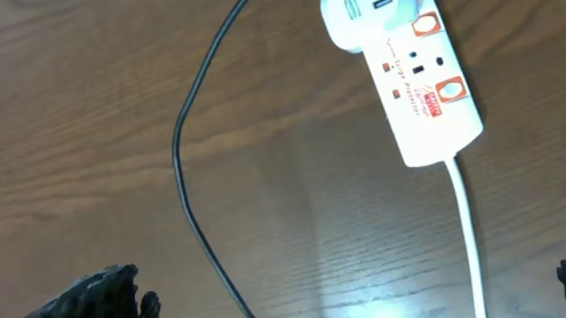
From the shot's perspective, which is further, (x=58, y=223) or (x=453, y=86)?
(x=58, y=223)

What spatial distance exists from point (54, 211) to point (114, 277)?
45.7 centimetres

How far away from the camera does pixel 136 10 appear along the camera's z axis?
443mm

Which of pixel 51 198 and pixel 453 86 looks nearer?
pixel 453 86

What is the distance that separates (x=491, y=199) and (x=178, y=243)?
29.5 centimetres

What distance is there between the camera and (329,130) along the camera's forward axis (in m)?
0.378

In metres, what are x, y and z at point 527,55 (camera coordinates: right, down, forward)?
(0.192, -0.081, 0.314)

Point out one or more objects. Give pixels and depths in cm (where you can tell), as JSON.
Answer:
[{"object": "white adapter", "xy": [353, 11], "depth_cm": 30.3}, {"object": "cable", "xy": [178, 167]}, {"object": "socket", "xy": [413, 60], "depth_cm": 32.2}]

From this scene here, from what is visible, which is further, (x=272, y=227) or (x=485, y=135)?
(x=272, y=227)

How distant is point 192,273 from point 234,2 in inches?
10.33

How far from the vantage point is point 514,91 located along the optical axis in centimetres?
31.9

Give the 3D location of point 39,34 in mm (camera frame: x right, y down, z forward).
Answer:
(-261, -136, 491)

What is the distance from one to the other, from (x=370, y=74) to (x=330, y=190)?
10.7 centimetres

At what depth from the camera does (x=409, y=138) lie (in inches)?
12.91

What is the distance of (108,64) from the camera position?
1.509 feet

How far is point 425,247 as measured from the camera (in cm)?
35.5

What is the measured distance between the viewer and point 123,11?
17.69 inches

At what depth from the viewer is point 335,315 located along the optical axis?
39.0 centimetres
